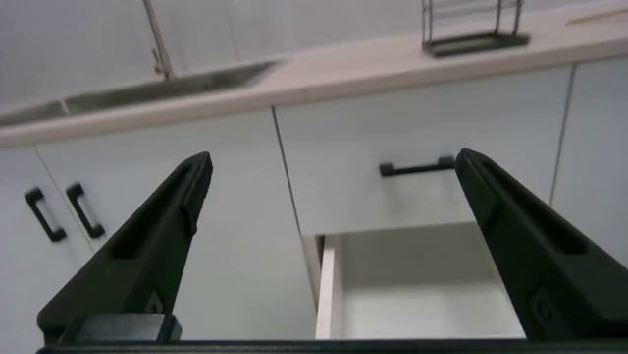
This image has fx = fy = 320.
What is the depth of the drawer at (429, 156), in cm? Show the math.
Actual size ≈ 37.1 cm
Opposite edges: (290, 177), (558, 137)
Apparent size = √((558 − 290)² + (177 − 137)²) = 271 px
Depth = focal length × actual size / apparent size = 320 × 37.1 / 271 = 43.8 cm
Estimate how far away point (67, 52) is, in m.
1.02
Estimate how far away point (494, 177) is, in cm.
10.8
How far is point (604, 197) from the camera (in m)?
0.46
